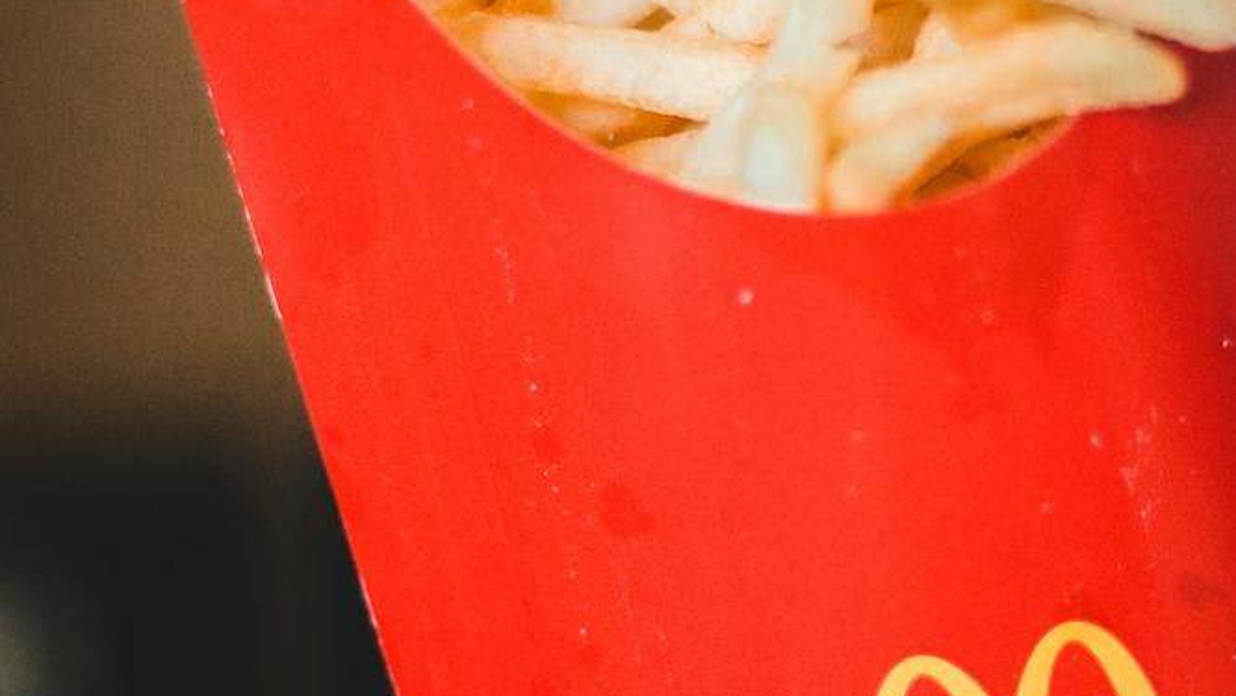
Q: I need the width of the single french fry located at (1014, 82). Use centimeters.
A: 0.7 centimeters.
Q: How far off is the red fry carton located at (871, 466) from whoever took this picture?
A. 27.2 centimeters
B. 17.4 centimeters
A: A
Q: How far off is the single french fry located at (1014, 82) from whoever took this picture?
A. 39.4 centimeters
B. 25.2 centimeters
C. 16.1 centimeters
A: B
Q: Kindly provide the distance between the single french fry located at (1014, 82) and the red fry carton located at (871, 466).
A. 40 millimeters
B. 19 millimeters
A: A
